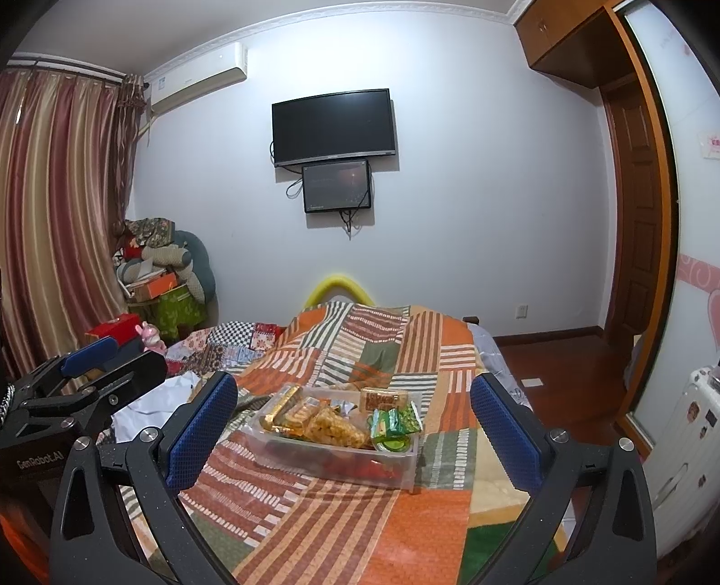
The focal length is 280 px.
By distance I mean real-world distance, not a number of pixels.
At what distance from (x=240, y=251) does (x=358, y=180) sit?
0.916m

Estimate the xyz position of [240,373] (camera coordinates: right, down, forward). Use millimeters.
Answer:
(-330, 223, 706)

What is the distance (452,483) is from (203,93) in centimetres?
247.5

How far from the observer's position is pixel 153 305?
1394 mm

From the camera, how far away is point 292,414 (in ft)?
1.212

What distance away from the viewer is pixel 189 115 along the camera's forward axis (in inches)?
59.34

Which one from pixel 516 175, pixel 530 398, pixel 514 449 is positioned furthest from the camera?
pixel 516 175

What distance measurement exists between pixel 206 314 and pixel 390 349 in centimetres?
163.9

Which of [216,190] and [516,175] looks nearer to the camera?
[516,175]

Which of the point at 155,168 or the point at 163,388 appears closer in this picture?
the point at 163,388

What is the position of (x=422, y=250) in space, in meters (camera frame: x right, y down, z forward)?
(0.383, -0.258, 1.687)

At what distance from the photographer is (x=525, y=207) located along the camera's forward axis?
154.4 centimetres

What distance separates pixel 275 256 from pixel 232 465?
1531mm

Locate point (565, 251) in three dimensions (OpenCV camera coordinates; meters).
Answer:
(1.472, -0.304, 1.593)

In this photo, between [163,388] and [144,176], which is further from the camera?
[144,176]

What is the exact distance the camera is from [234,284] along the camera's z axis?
1.836 meters

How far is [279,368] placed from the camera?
2.314ft

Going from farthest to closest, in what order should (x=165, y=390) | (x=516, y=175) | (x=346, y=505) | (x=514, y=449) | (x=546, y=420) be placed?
(x=516, y=175)
(x=546, y=420)
(x=165, y=390)
(x=346, y=505)
(x=514, y=449)

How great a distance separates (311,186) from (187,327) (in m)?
1.059

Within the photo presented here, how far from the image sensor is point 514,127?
139.7 centimetres

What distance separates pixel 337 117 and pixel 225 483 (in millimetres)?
1726

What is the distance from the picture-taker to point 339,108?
1402 mm

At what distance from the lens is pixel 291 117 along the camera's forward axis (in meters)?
1.432
